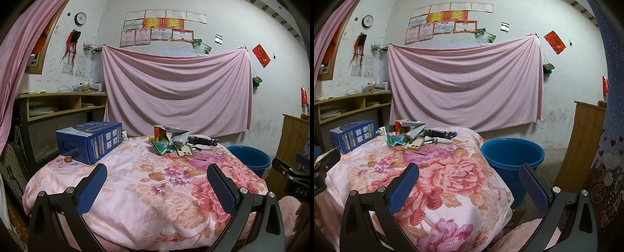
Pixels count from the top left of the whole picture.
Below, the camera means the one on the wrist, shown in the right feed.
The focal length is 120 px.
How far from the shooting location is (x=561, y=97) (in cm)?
119.9

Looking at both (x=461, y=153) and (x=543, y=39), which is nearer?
(x=461, y=153)

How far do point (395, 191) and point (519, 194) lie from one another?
44.8 cm

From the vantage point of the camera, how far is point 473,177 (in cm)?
21.9

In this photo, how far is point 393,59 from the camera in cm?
104.8

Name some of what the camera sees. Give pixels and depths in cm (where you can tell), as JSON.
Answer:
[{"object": "blue bucket", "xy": [511, 157], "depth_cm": 55.9}, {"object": "wooden cabinet", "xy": [584, 140]}]

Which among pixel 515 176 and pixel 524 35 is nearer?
pixel 515 176

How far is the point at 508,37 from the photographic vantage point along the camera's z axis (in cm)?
104.4

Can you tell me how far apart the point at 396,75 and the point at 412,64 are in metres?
0.233

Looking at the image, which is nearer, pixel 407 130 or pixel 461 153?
pixel 461 153

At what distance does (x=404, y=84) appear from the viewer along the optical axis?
44.94 inches

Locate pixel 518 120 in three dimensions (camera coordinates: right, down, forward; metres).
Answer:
(0.572, -0.094, 1.249)

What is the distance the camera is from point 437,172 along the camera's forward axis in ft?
0.717

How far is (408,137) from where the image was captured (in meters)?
0.344

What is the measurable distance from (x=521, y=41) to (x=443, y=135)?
1.430 m

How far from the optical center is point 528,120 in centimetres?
123.2

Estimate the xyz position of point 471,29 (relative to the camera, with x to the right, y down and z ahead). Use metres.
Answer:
(0.043, -1.173, 1.038)

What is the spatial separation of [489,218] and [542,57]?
1571mm
